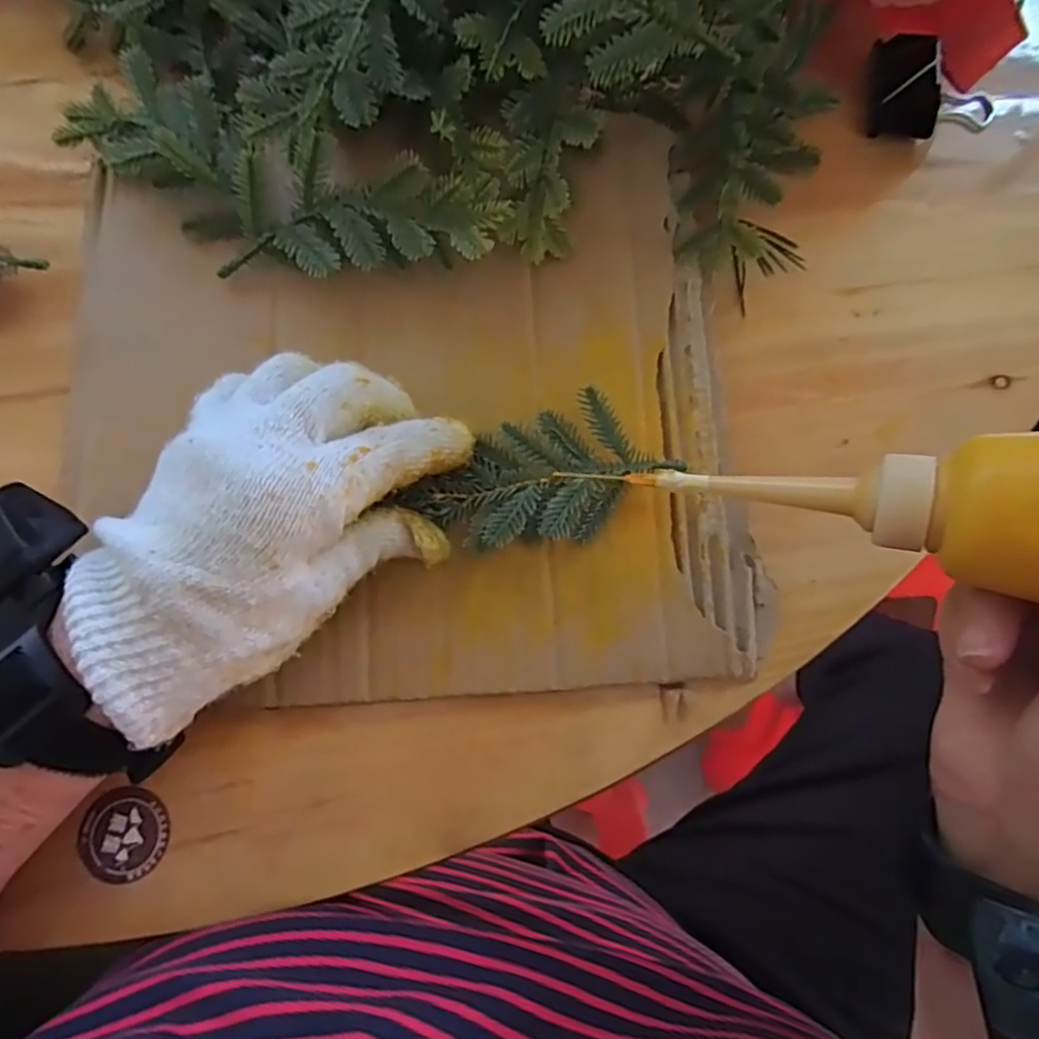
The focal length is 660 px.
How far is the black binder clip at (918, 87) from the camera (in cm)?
31.4
